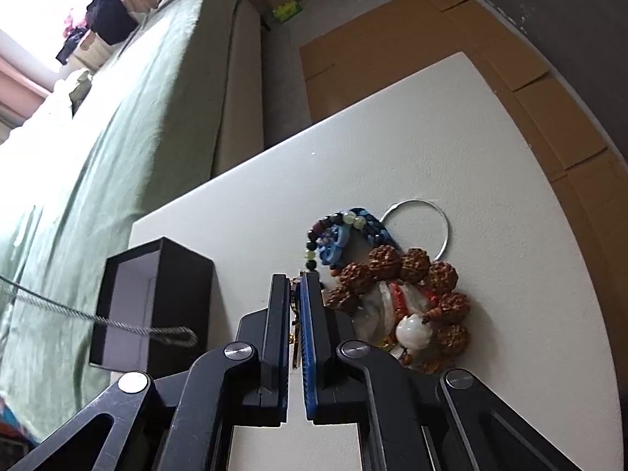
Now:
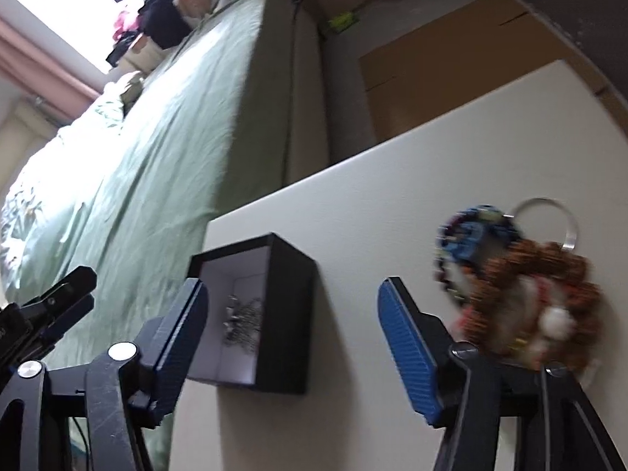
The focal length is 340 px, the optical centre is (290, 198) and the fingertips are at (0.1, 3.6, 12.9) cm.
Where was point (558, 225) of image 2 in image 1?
[433, 227]
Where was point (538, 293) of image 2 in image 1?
[396, 302]
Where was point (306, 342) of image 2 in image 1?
[201, 338]
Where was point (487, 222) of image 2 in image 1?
[352, 227]
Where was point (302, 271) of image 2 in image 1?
[196, 272]
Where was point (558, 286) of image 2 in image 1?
[419, 294]
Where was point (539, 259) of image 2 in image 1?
[399, 267]
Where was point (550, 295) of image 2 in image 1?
[409, 303]
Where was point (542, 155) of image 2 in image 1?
[424, 154]
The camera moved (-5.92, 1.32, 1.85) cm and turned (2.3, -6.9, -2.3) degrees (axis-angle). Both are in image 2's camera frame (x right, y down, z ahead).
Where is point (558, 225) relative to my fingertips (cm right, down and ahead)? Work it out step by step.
Same point in image 1: (433, 227)
Lens distortion: too large to triangulate
Estimated depth ≈ 16.6 cm
Right of the camera ≈ 17.1 cm
Down from the camera ≈ 1.7 cm
From the fingertips = (right, down, depth) - fingertips = (17.1, 1.7, 16.6) - (0.1, 3.6, 12.9) = (17.0, -1.9, 3.7) cm
Between the fingers? no
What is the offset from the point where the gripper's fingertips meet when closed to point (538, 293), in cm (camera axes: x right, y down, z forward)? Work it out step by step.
Same point in image 1: (396, 302)
Lens distortion: too large to triangulate
Estimated depth ≈ 14.0 cm
Right of the camera ≈ 13.2 cm
Down from the camera ≈ 5.1 cm
From the fingertips = (right, down, depth) - fingertips = (13.2, 5.1, 14.0) - (0.1, 3.6, 12.9) = (13.1, 1.5, 1.1) cm
Between the fingers? no
